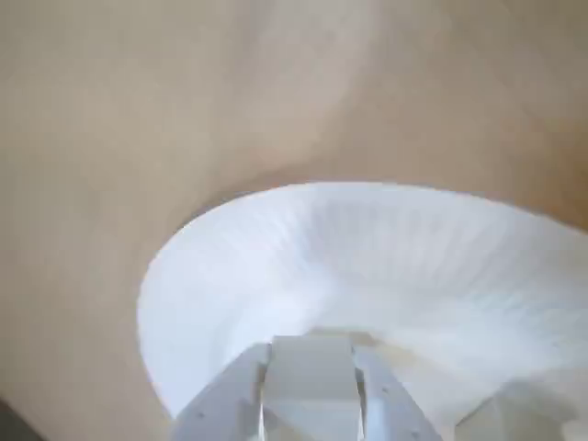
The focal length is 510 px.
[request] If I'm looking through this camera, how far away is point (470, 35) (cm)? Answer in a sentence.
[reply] The range from the camera to point (470, 35) is 9.7 cm.
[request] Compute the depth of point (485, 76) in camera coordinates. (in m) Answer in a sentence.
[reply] In camera coordinates, point (485, 76) has a depth of 0.099 m.
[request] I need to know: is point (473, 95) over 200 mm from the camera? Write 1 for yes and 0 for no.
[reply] 0
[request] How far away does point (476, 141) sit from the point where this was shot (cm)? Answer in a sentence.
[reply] The camera is separated from point (476, 141) by 10.6 cm.
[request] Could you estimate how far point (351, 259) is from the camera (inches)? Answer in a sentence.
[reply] The depth of point (351, 259) is 5.1 in.
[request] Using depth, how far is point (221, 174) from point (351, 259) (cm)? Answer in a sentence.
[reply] Measured point to point, point (221, 174) and point (351, 259) are 4.3 cm apart.
